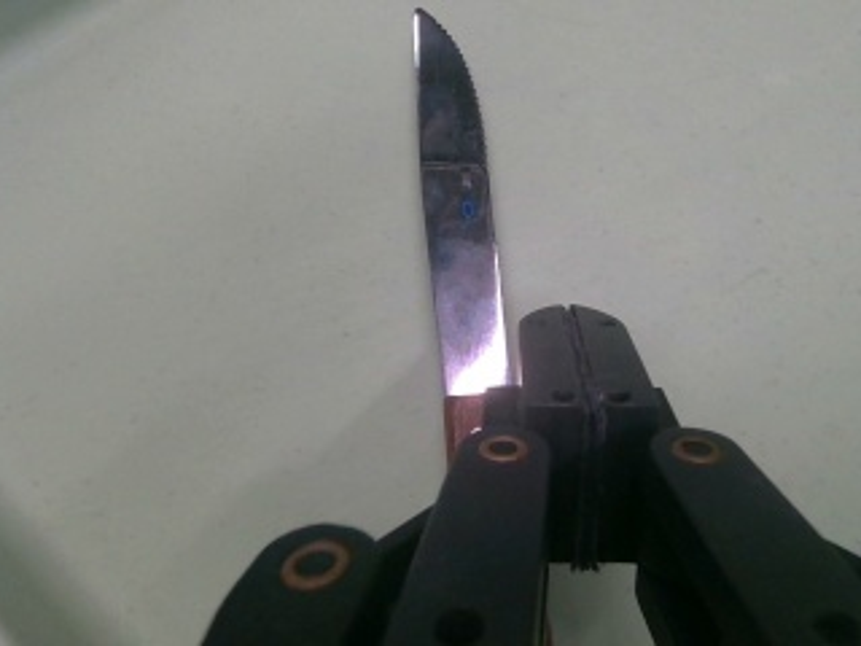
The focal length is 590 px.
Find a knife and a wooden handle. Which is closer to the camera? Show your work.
Knife: at (453, 138), depth ≈ 14.0 cm
Wooden handle: at (461, 405), depth ≈ 11.1 cm
Depths: 11.1 < 14.0
Answer: wooden handle
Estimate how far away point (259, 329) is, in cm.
11.9
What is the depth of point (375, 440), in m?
0.11
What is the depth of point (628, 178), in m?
0.14
